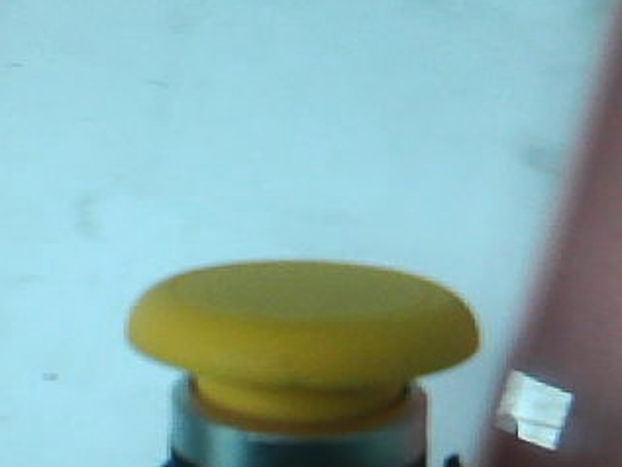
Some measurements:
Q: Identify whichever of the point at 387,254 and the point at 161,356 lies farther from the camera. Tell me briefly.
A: The point at 387,254, I'd say.
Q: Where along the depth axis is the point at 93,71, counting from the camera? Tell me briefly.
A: Roughly 32.3 centimeters.
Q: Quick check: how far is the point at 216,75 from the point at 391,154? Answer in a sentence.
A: It comes to 6.4 centimeters.
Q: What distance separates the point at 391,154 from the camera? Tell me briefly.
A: Estimated at 28.9 centimeters.
